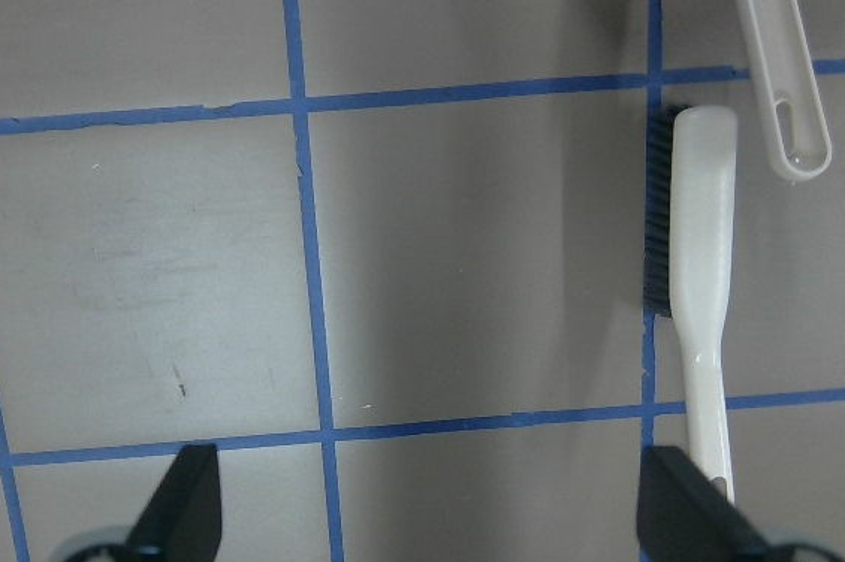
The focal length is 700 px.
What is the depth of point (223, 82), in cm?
46.7
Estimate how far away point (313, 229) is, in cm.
48.9
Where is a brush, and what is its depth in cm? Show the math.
Pixel: (693, 139)
Endpoints: (688, 436), (691, 108)
Size in the image = sqrt((691 - 688)**2 + (436 - 108)**2) = 328 px
True size ~ 21.0 cm
Distance from the camera = focal length * true size / size in the image = 700 * 21.0 / 328 = 44.8 cm
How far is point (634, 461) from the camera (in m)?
0.533
